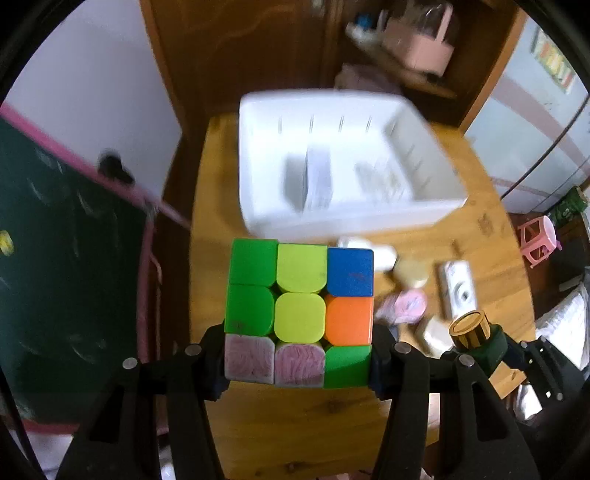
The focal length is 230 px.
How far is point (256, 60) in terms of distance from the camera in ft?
2.754

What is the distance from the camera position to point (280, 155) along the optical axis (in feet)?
1.213

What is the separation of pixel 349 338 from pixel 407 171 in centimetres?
39.2

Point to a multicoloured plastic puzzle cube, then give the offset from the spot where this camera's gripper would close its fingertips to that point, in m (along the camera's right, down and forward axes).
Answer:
[299,314], offset (0.002, -0.011, -0.054)

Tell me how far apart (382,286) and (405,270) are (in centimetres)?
3.8

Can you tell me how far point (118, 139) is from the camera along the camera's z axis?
0.595 m

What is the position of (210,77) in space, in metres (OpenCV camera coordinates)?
(-0.449, -0.894, 0.891)

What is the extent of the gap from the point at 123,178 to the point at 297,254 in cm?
48.5

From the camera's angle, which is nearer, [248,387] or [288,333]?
[288,333]

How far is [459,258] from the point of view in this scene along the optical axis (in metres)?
0.311

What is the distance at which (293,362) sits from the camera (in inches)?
2.86

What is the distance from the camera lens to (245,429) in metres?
0.214

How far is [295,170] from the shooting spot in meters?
0.358

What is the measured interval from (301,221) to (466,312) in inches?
10.98

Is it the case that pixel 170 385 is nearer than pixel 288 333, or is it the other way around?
pixel 170 385

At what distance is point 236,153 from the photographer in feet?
1.215

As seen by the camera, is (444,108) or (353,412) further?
(444,108)

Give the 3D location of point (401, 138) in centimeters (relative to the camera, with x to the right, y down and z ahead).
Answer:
(21.4, -21.9, 38.7)
